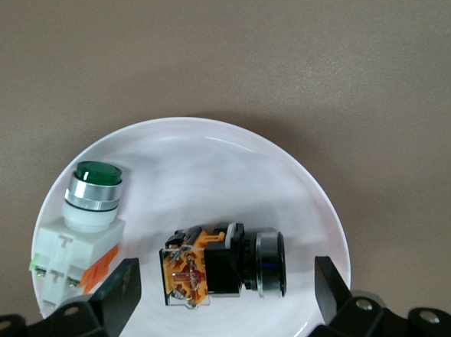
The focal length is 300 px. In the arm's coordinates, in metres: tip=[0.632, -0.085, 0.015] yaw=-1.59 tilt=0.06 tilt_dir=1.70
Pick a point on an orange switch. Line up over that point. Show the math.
Orange switch: at (222, 267)
Going straight down, the gripper lands at: (227, 262)
Error right in the image ≈ -0.002 m
Error up in the image ≈ 0.000 m
Image right, in the arm's axes = (cos(yaw), sin(yaw)) = (cos(-1.59), sin(-1.59)) = (-0.019, -1.000)
Image up, in the arm's axes = (-sin(yaw), cos(yaw)) = (1.000, -0.019)
Move = error right × image right + error up × image up = -0.002 × (-0.019, -1.000) + 0.000 × (1.000, -0.019) = (0.000, 0.002) m
Goal = tip + move = (0.632, -0.085) + (0.000, 0.002) = (0.632, -0.083) m
Distance to move = √(0.000² + 0.002²) = 0.002 m
Already lined up (within 0.02 m)? 0.002 < 0.02, so yes
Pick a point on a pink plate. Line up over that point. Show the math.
Pink plate: at (230, 169)
Going straight down, the gripper lands at: (227, 262)
Error right in the image ≈ 0.001 m
Error up in the image ≈ 0.049 m
Image right, in the arm's axes = (cos(yaw), sin(yaw)) = (cos(-1.59), sin(-1.59)) = (-0.019, -1.000)
Image up, in the arm's axes = (-sin(yaw), cos(yaw)) = (1.000, -0.019)
Move = error right × image right + error up × image up = 0.001 × (-0.019, -1.000) + 0.049 × (1.000, -0.019) = (0.049, -0.002) m
Goal = tip + move = (0.632, -0.085) + (0.049, -0.002) = (0.681, -0.087) m
Distance to move = √(0.049² + (-0.002)²) = 0.049 m
Already lined up (within 0.02 m)? 0.049 ≥ 0.02, so no
